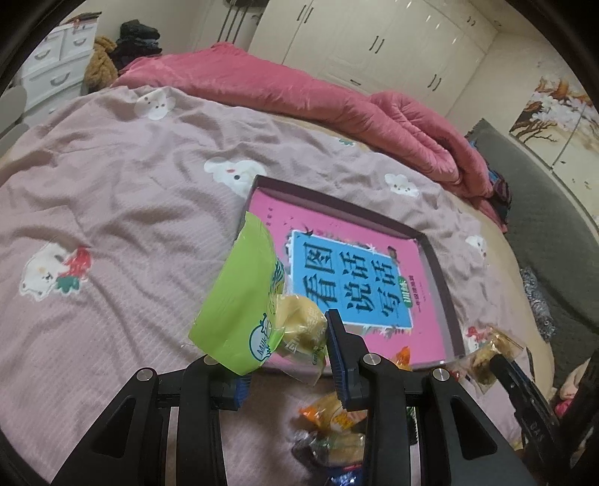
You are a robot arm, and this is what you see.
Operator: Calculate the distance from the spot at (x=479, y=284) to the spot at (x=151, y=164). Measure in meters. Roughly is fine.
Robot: About 0.63 meters
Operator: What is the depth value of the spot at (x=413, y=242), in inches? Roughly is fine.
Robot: About 14 inches
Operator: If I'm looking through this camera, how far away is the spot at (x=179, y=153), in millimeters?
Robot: About 285 millimeters
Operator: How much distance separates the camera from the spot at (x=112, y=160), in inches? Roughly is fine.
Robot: About 8 inches
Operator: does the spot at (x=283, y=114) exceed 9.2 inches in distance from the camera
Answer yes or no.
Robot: Yes
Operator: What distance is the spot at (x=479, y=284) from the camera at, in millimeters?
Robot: About 378 millimeters
